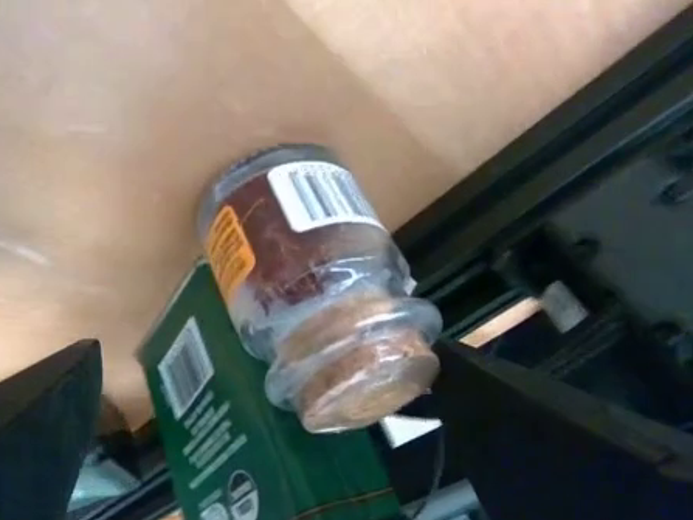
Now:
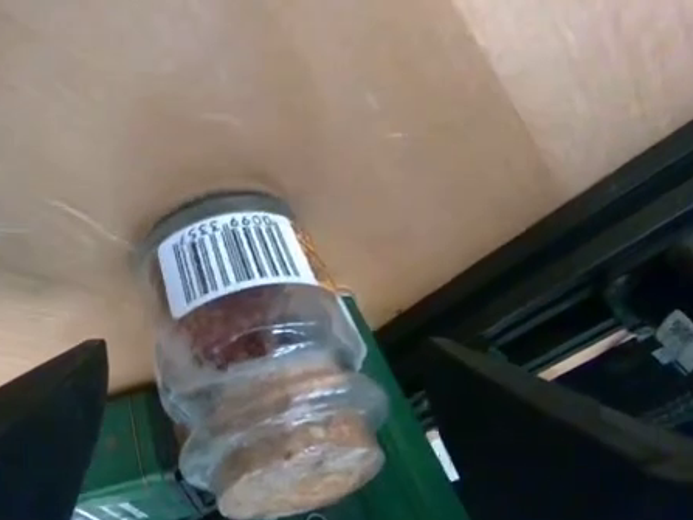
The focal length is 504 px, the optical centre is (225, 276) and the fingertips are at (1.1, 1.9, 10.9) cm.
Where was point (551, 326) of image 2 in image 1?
[452, 302]
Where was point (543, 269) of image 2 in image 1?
[439, 246]
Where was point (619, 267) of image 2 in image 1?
[505, 242]
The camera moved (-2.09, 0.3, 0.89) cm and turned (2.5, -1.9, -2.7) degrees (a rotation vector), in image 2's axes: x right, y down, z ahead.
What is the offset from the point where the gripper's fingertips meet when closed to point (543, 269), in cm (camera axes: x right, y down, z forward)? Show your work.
Match in image 1: (439, 246)
Lens distortion: small
Corrected for the turn = (439, 246) rotated by (-2.5, 1.9, 2.7) degrees = (459, 278)
Shift in x = 459 - 543 = -84 px
Pixels from centre = 459 - 225 = 234 px
Depth = (focal length * move right - pixels from centre * move ahead) / shift = (504 * (-2.09) - 234 * 0.89) / (-84) = (-1053.36 - 208.26) / (-84) = -1261.62 / (-84) = 15.0 cm
Right of the camera = (x - centre x) * depth / focal length = (543 - 225) * 15.0 / 504 = 9.5 cm
Down from the camera = (y - centre y) * depth / focal length = (269 - 276) * 15.0 / 504 = -0.2 cm
Offset = (right, down, depth) - fingertips = (9.5, -0.2, 15.0) - (1.1, 1.9, 10.9) = (8.4, -2.1, 4.1) cm
Between the fingers? no
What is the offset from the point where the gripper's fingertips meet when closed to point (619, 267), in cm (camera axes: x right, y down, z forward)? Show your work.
Match in image 1: (505, 242)
Lens distortion: small
Corrected for the turn = (505, 242) rotated by (-2.5, 1.9, 2.7) degrees = (528, 277)
Shift in x = 528 - 619 = -91 px
Pixels from centre = 528 - 225 = 303 px
Depth = (focal length * move right - pixels from centre * move ahead) / shift = (504 * (-2.09) - 303 * 0.89) / (-91) = (-1053.36 - 269.67) / (-91) = -1323.03 / (-91) = 14.5 cm
Right of the camera: about 11.5 cm
Down from the camera: about -0.3 cm
Offset = (right, down, depth) - fingertips = (11.5, -0.3, 14.5) - (1.1, 1.9, 10.9) = (10.4, -2.2, 3.6) cm
Between the fingers? no
